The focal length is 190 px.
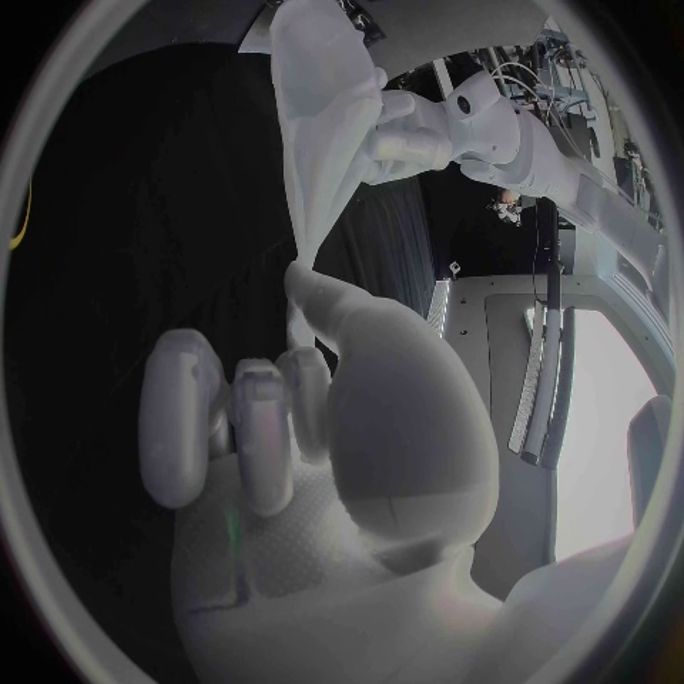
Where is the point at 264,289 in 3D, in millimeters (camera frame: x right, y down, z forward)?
(-228, -131, 574)

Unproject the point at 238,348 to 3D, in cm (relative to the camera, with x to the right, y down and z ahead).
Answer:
(-28.1, 1.6, 51.0)

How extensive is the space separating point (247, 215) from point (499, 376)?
207.0cm

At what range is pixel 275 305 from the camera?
1.988ft

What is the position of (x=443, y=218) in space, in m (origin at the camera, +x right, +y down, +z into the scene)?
(1.504, -1.378, 2.235)

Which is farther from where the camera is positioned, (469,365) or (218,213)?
(469,365)

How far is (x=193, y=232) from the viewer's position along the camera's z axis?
392 millimetres

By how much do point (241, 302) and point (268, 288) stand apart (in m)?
0.10

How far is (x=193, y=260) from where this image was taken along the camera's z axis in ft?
1.32

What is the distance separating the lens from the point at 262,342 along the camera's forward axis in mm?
572

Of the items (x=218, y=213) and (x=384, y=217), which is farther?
(x=384, y=217)

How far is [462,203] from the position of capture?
6.471 ft

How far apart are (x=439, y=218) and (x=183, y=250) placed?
114.24 inches

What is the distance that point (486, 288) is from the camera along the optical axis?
7.144 ft

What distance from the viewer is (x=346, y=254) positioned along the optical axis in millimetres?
943

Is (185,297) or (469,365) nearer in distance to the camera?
(185,297)

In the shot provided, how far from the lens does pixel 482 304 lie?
2051 mm

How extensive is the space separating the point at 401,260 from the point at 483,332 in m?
1.23

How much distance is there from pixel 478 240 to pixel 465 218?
0.31 m

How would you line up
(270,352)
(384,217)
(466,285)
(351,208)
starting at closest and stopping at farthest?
(270,352) → (351,208) → (384,217) → (466,285)

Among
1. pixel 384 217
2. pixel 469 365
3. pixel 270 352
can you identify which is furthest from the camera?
pixel 469 365

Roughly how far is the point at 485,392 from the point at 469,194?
1.99 m

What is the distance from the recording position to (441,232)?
7.795 ft
